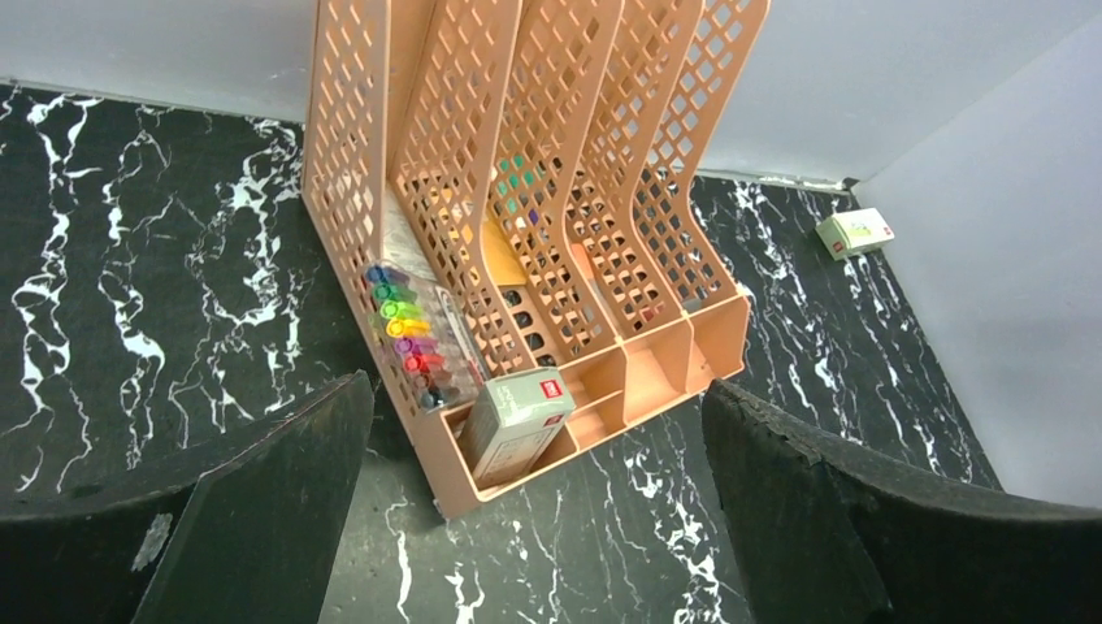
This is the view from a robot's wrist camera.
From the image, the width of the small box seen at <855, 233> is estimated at 0.061 metres.
